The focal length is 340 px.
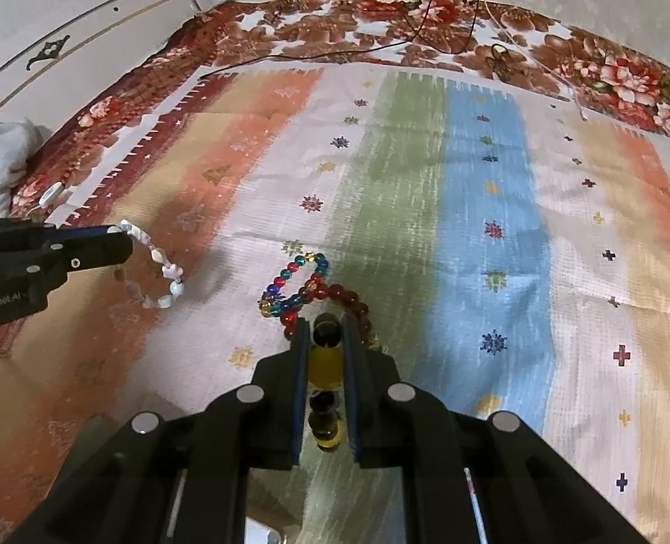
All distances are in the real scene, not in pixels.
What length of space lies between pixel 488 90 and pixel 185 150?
1.672 feet

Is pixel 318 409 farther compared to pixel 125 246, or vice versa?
pixel 125 246

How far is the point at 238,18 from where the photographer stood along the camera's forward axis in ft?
2.43

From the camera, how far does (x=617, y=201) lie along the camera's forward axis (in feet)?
1.05

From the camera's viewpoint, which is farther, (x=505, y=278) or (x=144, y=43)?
(x=144, y=43)

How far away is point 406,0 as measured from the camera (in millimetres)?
689

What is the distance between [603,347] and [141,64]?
1127 millimetres

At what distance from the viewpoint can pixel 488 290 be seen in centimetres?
27.7

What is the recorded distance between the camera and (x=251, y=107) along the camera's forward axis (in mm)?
491

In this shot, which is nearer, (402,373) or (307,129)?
(402,373)

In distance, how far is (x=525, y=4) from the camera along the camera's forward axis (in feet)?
1.93

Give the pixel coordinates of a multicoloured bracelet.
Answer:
[295, 285]

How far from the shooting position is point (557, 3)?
0.54 m

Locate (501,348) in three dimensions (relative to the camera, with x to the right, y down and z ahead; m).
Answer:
(0.134, 0.063, 0.246)

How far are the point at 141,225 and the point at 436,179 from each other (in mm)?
352

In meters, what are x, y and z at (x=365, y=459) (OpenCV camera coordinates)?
(0.007, 0.044, 0.071)

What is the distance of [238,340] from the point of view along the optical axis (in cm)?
26.8

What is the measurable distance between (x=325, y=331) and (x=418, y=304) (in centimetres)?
17.2
